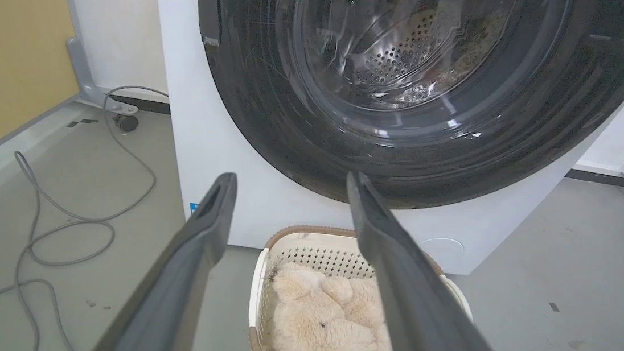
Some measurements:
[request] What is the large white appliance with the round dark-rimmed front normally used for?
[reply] It is normally used for washing clothes and other laundry.
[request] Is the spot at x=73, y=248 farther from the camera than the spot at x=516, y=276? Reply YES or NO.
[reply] NO
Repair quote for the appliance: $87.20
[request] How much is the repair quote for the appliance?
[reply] The repair quote is $87.20.
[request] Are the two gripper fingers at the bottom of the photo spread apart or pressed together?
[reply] Spread apart
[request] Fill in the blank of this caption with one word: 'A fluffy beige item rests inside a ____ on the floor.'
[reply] Basket
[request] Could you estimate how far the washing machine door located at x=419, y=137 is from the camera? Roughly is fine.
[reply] ~426 millimetres
